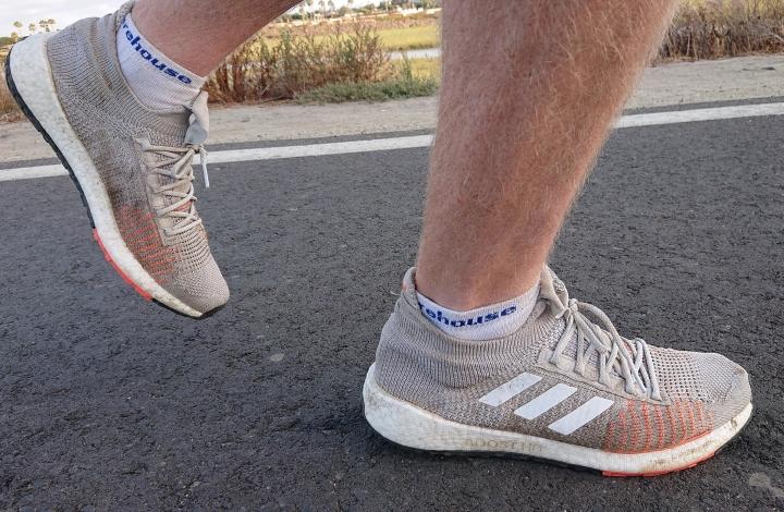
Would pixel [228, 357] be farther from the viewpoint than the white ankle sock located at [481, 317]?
Yes.
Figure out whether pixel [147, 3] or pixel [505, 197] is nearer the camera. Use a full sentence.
From the camera's viewpoint, the closer of pixel [505, 197] and pixel [147, 3] is pixel [505, 197].
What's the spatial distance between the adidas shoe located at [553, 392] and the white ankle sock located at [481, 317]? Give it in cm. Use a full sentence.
Measured in 3D, the distance from the adidas shoe located at [553, 392] to the white ankle sock located at [481, 317] is 8.6cm.
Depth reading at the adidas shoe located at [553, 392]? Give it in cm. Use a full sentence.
The camera sees the adidas shoe located at [553, 392] at a depth of 89.1cm.
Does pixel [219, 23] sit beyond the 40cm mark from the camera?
Yes.
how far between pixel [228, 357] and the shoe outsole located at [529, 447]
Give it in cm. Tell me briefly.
Straight-line distance, pixel [228, 357] to the shoe outsole located at [529, 447]: 31.5cm.
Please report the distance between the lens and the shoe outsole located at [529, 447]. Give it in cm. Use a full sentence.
The estimated depth of the shoe outsole located at [529, 447] from the camera is 89.4cm.
